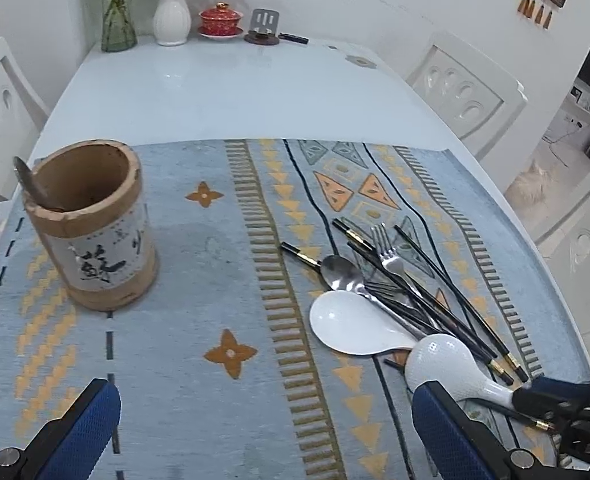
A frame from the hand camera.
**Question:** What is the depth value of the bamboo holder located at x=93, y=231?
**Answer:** 204 mm

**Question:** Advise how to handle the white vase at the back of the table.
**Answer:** grip it gently and keep it upright

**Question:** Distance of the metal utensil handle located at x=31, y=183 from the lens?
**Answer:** 188 mm

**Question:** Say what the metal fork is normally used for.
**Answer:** picking up food to eat

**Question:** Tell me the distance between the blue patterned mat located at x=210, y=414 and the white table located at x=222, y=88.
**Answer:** 547 mm

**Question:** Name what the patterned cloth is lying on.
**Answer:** a white table

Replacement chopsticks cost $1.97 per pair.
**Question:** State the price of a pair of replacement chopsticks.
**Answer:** $1.97

